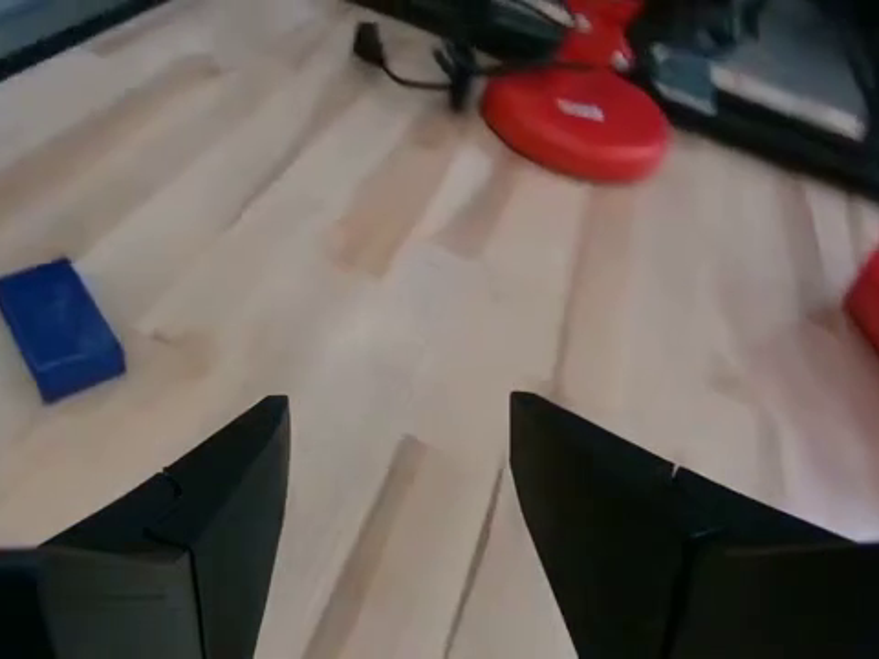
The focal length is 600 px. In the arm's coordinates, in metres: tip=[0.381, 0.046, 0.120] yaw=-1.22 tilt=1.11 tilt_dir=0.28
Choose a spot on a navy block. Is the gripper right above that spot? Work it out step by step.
Navy block: pixel (57, 328)
Where the gripper would land: (328, 634)
Gap right in the picture ≈ -0.118 m
Gap up in the picture ≈ 0.103 m
Picture right, in the arm's axes = (cos(yaw), sin(yaw)) = (cos(-1.22), sin(-1.22)) = (0.344, -0.939)
Picture up, in the arm's axes = (-sin(yaw), cos(yaw)) = (0.939, 0.344)
Move = gap right × picture right + gap up × picture up = -0.118 × (0.344, -0.939) + 0.103 × (0.939, 0.344) = (0.056, 0.146) m
New position = tip + move = (0.381, 0.046) + (0.056, 0.146) = (0.437, 0.192) m
Distance to move = √(0.056² + 0.146²) = 0.156 m
Lined up (within 0.02 m)? 0.156 ≥ 0.02, so no
